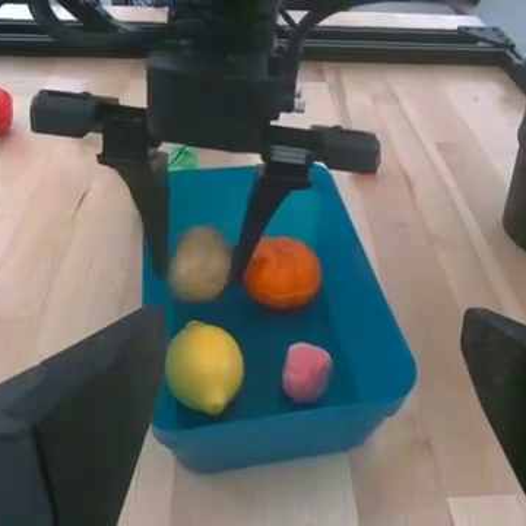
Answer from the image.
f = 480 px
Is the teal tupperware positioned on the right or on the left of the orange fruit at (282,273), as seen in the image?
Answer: Right.
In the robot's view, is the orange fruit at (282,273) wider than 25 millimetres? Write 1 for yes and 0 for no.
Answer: 1
